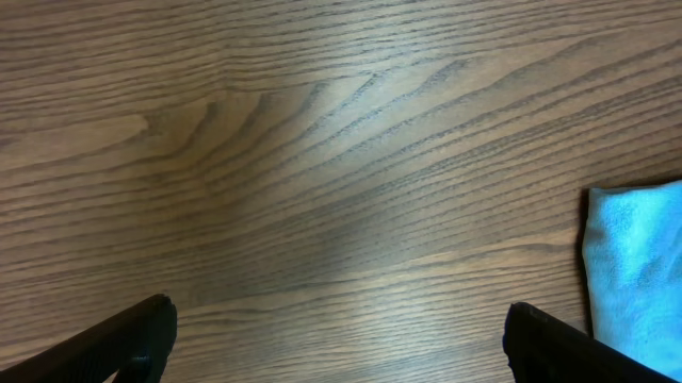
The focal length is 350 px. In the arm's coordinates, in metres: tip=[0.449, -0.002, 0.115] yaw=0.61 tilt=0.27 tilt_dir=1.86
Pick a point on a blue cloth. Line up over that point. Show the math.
Blue cloth: at (633, 230)
Spot straight below the gripper: (323, 207)
Offset right in the image ≈ 0.194 m
Offset up in the image ≈ -0.012 m
Image right, in the arm's axes = (cos(yaw), sin(yaw)) = (cos(0.61), sin(0.61)) = (0.820, 0.573)
Image up, in the arm's axes = (-sin(yaw), cos(yaw)) = (-0.573, 0.820)
Move = offset right × image right + offset up × image up = 0.194 × (0.820, 0.573) + (-0.012) × (-0.573, 0.820) = (0.166, 0.101) m
Goal = tip + move = (0.449, -0.002) + (0.166, 0.101) = (0.615, 0.099) m
Length of the move = √(0.166² + 0.101²) = 0.194 m
Lined up to begin with (within 0.02 m)? 0.194 ≥ 0.02, so no
